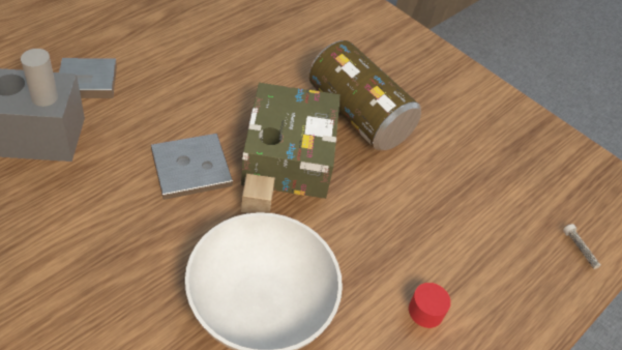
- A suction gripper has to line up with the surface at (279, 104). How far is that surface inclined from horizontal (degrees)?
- 0°
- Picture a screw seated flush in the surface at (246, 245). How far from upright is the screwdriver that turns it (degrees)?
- 46°
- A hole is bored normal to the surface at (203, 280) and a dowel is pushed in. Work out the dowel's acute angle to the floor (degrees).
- 39°
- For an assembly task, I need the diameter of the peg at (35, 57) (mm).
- 25 millimetres
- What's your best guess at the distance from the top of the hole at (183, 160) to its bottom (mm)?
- 5 millimetres
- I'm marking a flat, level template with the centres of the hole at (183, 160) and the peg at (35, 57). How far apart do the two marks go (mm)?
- 138 millimetres
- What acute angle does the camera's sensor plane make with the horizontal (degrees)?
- 39°
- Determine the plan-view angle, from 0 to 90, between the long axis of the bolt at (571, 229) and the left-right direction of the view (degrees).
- 69°
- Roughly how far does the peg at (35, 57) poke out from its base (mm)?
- 52 millimetres
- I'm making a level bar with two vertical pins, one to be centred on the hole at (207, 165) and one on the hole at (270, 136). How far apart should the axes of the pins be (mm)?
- 62 millimetres
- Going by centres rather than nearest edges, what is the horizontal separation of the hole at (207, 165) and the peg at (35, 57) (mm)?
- 163 millimetres
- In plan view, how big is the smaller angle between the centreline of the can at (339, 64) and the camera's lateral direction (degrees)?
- 53°
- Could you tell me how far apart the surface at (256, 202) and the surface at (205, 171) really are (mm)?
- 68 millimetres
